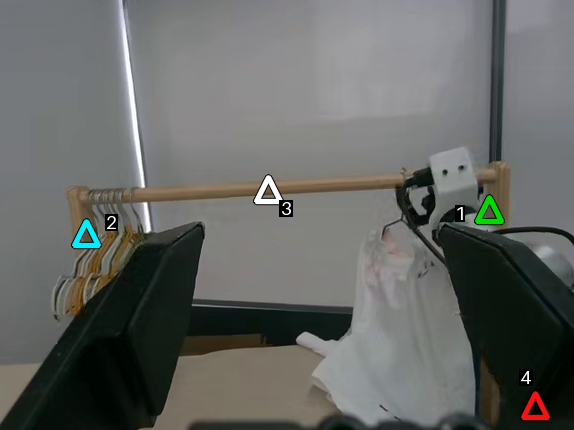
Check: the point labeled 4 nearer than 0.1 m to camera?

yes

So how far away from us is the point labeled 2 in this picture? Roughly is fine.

0.64 m

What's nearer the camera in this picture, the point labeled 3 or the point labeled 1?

the point labeled 1

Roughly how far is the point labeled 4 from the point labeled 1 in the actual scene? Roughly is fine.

0.54 m

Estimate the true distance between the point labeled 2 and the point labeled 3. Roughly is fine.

0.34 m

